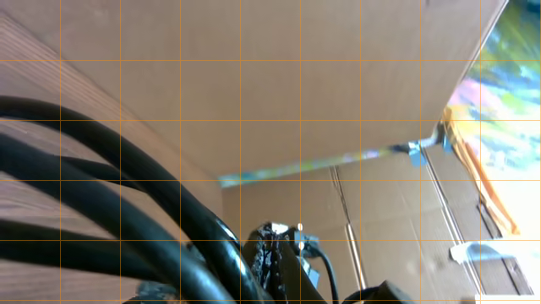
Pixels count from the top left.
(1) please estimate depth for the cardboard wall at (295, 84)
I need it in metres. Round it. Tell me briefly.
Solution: 0.59 m from the camera.
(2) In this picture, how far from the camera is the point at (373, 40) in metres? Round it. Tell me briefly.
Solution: Estimated at 0.51 m.
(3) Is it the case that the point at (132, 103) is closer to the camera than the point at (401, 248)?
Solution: Yes.
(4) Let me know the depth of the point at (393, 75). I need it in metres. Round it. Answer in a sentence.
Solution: It's roughly 0.60 m from the lens.
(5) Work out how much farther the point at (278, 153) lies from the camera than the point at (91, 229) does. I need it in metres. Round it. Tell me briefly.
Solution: 0.43 m more distance.
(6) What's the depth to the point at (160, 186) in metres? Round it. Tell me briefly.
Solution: 0.06 m, roughly.
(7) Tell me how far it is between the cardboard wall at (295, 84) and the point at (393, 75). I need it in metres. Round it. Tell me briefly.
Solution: Around 0.22 m.
